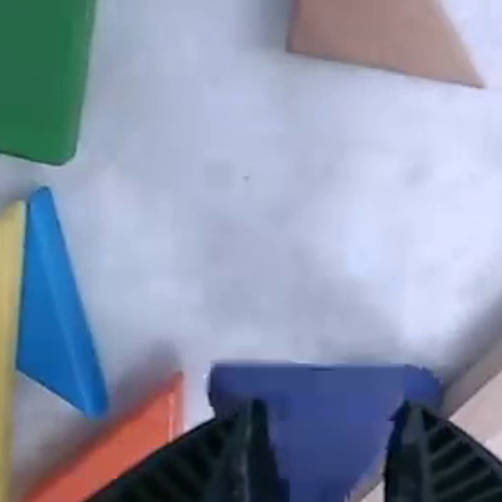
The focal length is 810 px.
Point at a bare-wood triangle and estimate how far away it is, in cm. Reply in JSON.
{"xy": [373, 0], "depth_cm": 12.7}
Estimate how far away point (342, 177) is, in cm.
14.5
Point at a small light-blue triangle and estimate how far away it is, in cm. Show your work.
Pixel: (58, 313)
Edge pixels: (18, 318), (82, 300)
Size in pixels = √((82 - 18)² + (318 - 300)²) = 66 px
Real size ≈ 1.2 cm
Depth = focal length · real size / size in pixels = 810 · 1.2 / 66 = 14.7 cm
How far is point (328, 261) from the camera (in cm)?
15.2
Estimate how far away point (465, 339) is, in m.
0.158
